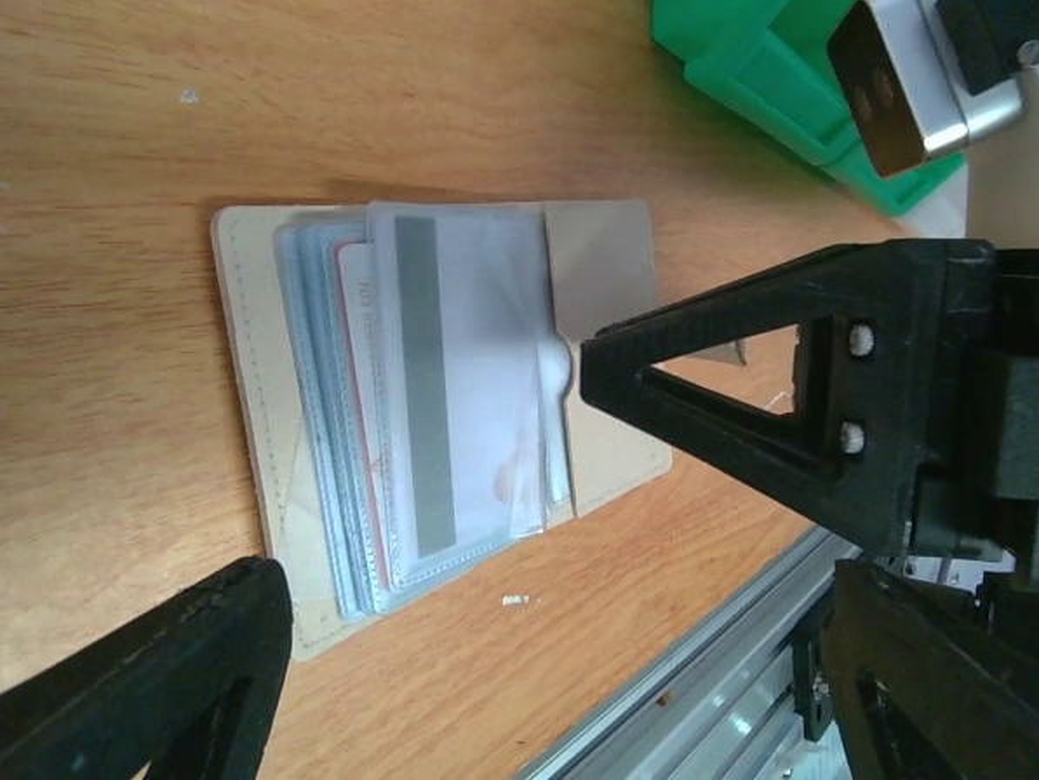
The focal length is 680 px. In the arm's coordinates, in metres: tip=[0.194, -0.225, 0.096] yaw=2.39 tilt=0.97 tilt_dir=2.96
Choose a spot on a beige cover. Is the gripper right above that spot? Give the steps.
Beige cover: at (601, 241)
Spot straight below the gripper: (263, 510)
Gap right in the image: about 0.115 m
Gap up in the image: about 0.075 m
Image right, in the arm's axes = (cos(yaw), sin(yaw)) = (cos(2.39), sin(2.39)) = (-0.731, 0.683)
Image up, in the arm's axes = (-sin(yaw), cos(yaw)) = (-0.683, -0.731)
Move = gap right * image right + gap up * image up = 0.115 * (-0.731, 0.683) + 0.075 * (-0.683, -0.731) = (-0.135, 0.024) m
Goal = tip + move = (0.194, -0.225) + (-0.135, 0.024) = (0.059, -0.201) m
Distance to move = sqrt((-0.135)^2 + 0.024^2) = 0.137 m
Lined up (within 0.02 m)? 0.137 >= 0.02, so no
